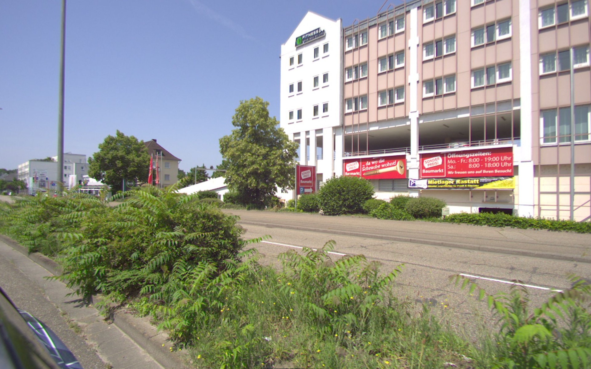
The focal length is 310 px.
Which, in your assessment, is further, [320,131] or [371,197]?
[320,131]

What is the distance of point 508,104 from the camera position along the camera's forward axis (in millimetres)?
20659

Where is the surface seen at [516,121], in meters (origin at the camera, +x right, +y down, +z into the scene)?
(17.96, -4.79, 24.39)

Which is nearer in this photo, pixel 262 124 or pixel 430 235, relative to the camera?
pixel 430 235

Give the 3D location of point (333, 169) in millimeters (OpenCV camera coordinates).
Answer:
(4103, -1272, 29670)

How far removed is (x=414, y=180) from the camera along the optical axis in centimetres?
2427

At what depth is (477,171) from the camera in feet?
69.8

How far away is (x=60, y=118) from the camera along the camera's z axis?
970 centimetres

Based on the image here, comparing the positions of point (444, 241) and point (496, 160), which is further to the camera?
point (496, 160)

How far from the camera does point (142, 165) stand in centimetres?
4687

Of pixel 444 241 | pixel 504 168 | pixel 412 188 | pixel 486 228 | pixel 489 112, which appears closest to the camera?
pixel 444 241

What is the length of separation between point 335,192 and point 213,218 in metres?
7.35

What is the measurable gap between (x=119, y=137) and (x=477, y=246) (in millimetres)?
49504

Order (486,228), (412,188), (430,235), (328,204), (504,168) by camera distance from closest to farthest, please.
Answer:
(430,235) < (486,228) < (328,204) < (504,168) < (412,188)

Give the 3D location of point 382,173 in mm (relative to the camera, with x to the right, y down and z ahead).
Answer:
(7781, -849, 26155)

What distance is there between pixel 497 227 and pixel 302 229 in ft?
25.6

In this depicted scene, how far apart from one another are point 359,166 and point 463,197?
28.3ft

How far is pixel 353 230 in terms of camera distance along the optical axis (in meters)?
12.0

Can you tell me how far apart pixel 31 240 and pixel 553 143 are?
990 inches

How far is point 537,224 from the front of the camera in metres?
11.9

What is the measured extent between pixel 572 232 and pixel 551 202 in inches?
417

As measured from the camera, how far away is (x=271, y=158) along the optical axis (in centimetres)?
2345

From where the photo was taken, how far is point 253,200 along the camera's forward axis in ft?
91.7
